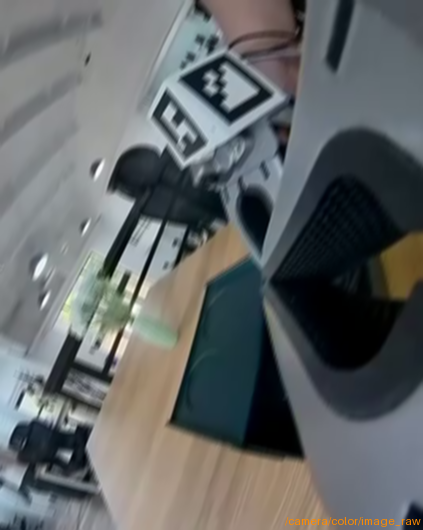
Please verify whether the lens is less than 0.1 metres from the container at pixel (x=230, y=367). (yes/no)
No.
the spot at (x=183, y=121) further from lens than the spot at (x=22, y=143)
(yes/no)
No.
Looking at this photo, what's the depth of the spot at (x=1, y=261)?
The z-distance from the camera to the spot at (x=1, y=261) is 4.11 metres.
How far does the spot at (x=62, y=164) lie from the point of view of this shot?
The estimated depth of the spot at (x=62, y=164) from the camera is 5.18 metres.
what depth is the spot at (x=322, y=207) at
From where the picture was taken, the spot at (x=322, y=207) is about 0.07 metres away.
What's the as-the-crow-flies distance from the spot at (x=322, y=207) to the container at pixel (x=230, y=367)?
The actual distance between the spot at (x=322, y=207) and the container at pixel (x=230, y=367) is close to 0.24 metres.
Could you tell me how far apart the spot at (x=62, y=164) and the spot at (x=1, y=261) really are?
A string stretched from the spot at (x=62, y=164) to the spot at (x=1, y=261) would measure 2.95 metres.
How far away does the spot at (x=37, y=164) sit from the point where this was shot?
Looking through the camera, the spot at (x=37, y=164) is about 4.38 metres away.
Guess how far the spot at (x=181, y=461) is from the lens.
The camera sees the spot at (x=181, y=461) at a depth of 0.32 metres.
